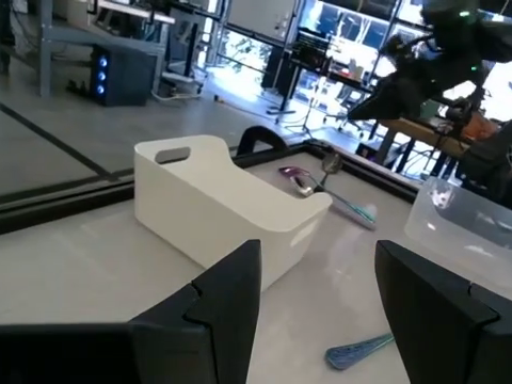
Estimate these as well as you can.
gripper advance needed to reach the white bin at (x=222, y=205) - 0.194 metres
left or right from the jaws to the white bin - Left
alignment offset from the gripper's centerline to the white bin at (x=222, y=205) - Left by 0.069 metres / down by 0.060 metres
